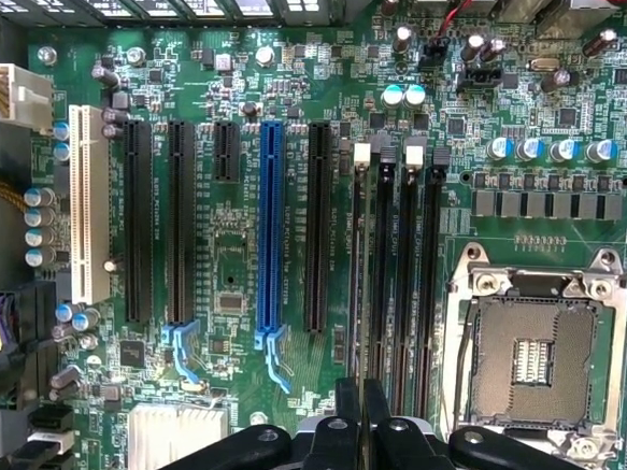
* **the surface at (341, 208) depth (from camera):** 18.7 cm
* **the ram near (360, 282) range from camera:** 18.8 cm
* **point-to-point distance the surface at (346, 201)–the surface at (22, 132):** 15.3 cm
